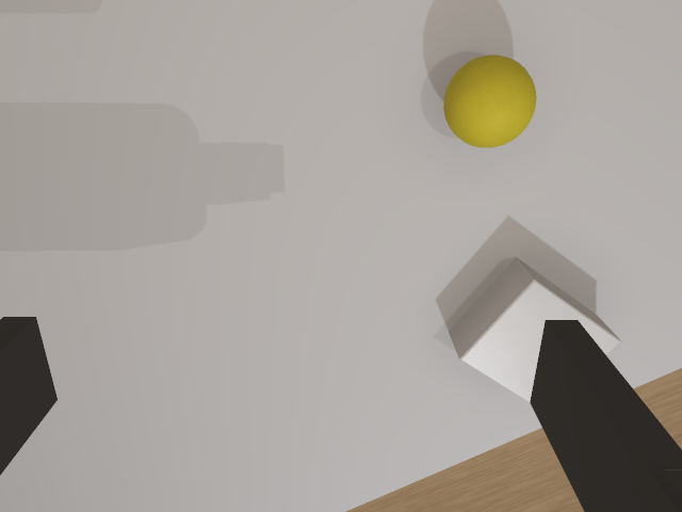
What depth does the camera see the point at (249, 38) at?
0.26 m
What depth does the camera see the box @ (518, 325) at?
0.29 m
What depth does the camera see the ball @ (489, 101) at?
0.23 m
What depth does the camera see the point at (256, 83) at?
0.27 m
